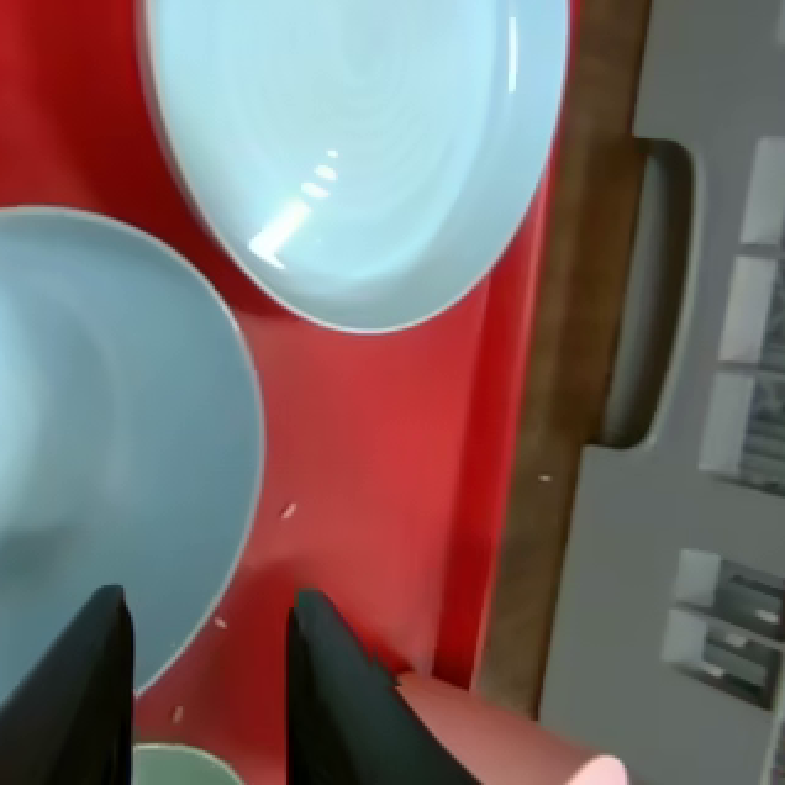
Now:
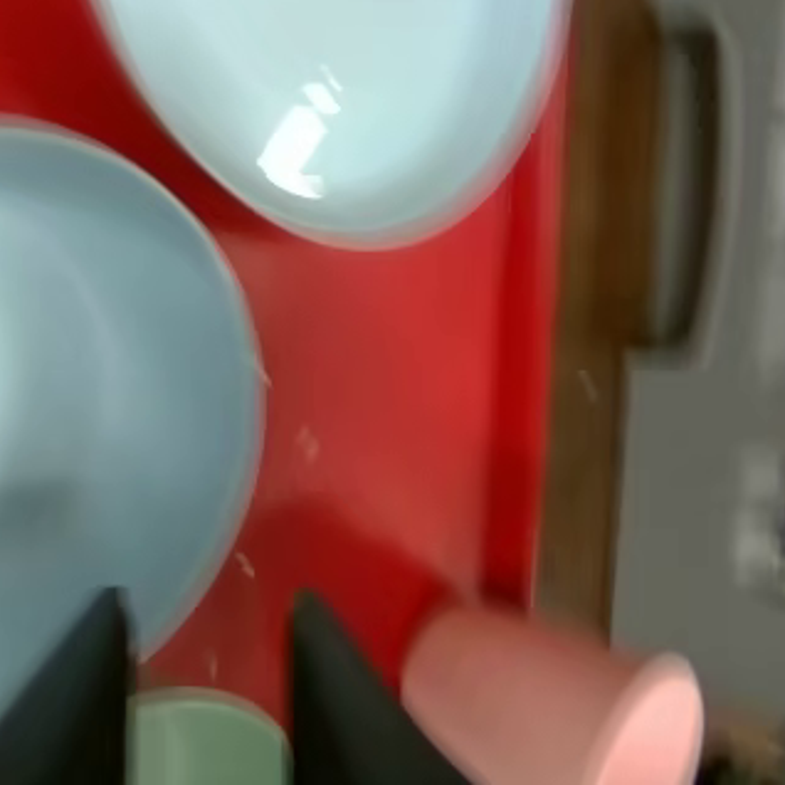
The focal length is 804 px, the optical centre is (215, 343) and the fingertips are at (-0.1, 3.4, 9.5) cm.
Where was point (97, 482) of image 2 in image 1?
[98, 527]
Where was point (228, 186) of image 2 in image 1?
[246, 269]
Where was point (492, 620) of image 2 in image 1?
[440, 687]
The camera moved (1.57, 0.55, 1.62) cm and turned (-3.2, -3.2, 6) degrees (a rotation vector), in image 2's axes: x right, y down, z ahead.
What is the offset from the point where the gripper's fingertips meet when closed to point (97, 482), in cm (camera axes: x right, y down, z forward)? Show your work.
In image 1: (98, 527)
Lens distortion: small
Without the rotation = (98, 527) rotated by (3.2, 3.2, -6) degrees = (162, 488)
Parallax in x = 162 − 97 = 65 px
Pixels from centre = 162 − 215 = -53 px
Depth = (focal length × move right − pixels from centre × move ahead) ÷ parallax = (804 × 1.57 − (-53) × 1.62) ÷ 65 = (1262.28 − (-85.86)) ÷ 65 = 1348.14 ÷ 65 = 20.7 cm
Right of the camera = (x − centre x) × depth ÷ focal length = (97 − 215) × 20.7 ÷ 804 = -3.0 cm
Down from the camera = (y − centre y) × depth ÷ focal length = (482 − 343) × 20.7 ÷ 804 = 3.6 cm
Offset = (right, down, depth) − fingertips = (-3.0, 3.6, 20.7) − (-0.1, 3.4, 9.5) = (-2.9, 0.2, 11.2) cm
Between the fingers? no
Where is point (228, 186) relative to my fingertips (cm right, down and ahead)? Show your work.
In image 1: (246, 269)
Lens distortion: small
Without the rotation = (246, 269) rotated by (3.2, 3.2, -6) degrees = (281, 218)
Parallax in x = 281 − 228 = 53 px
Pixels from centre = 281 − 215 = 66 px
Depth = (focal length × move right − pixels from centre × move ahead) ÷ parallax = (804 × 1.57 − 66 × 1.62) ÷ 53 = (1262.28 − 106.92) ÷ 53 = 1155.36 ÷ 53 = 21.8 cm
Right of the camera = (x − centre x) × depth ÷ focal length = (228 − 215) × 21.8 ÷ 804 = 0.4 cm
Down from the camera = (y − centre y) × depth ÷ focal length = (186 − 343) × 21.8 ÷ 804 = -4.3 cm
Offset = (right, down, depth) − fingertips = (0.4, -4.3, 21.8) − (-0.1, 3.4, 9.5) = (0.5, -7.7, 12.3) cm
Between the fingers? no
